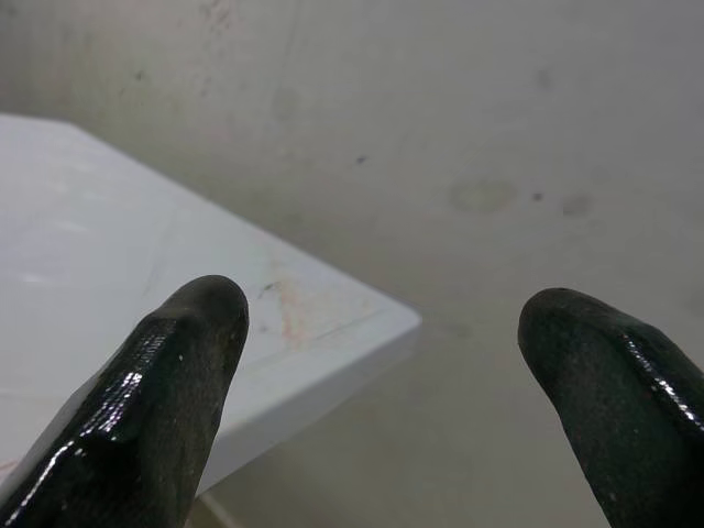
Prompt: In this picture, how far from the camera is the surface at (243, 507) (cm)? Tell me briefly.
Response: In camera coordinates, the surface at (243, 507) has a depth of 87.0 cm.

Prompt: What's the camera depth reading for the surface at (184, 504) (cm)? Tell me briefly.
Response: In this image, the depth of the surface at (184, 504) is roughly 7.3 cm.

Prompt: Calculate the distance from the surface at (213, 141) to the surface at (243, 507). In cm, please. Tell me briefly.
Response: The distance from the surface at (213, 141) to the surface at (243, 507) is 70.5 cm.

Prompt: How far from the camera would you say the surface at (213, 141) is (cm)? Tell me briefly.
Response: Along the camera's viewing axis, the surface at (213, 141) is 82.7 cm out.

